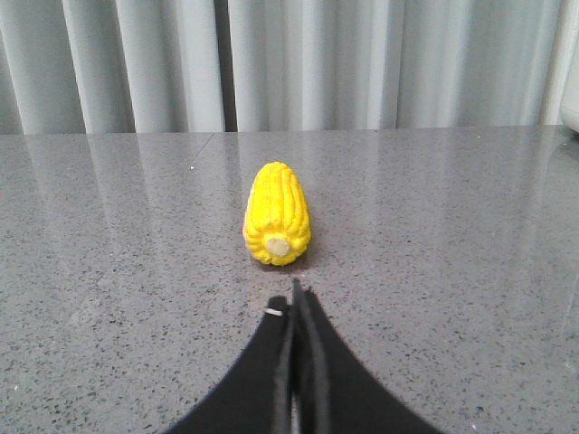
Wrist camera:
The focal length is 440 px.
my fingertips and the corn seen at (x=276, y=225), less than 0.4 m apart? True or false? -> true
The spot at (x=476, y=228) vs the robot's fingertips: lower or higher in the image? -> higher
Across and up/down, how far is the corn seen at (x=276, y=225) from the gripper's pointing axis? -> left: 0.012 m and down: 0.052 m
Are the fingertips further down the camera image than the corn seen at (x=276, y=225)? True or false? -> true
